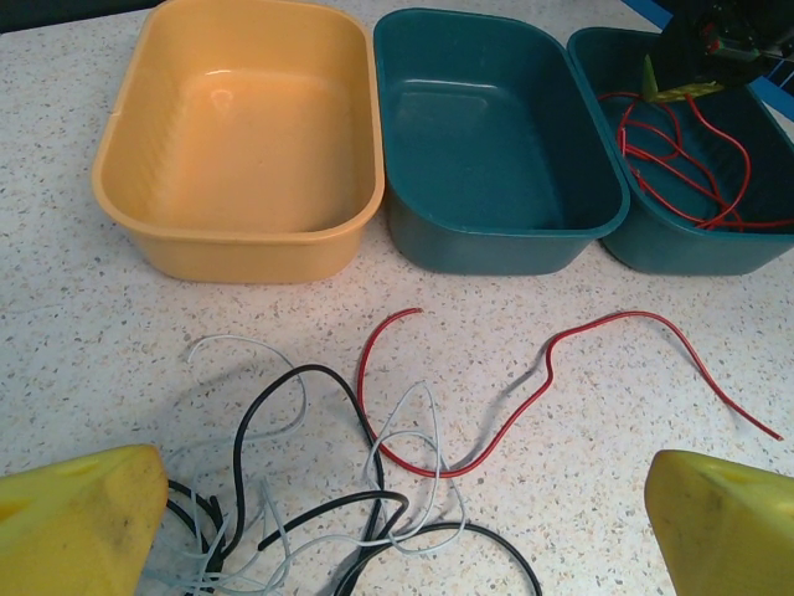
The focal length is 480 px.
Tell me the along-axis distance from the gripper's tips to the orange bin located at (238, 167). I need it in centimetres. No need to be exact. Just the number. 30
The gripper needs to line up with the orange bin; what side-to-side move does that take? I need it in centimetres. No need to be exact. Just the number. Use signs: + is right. -13
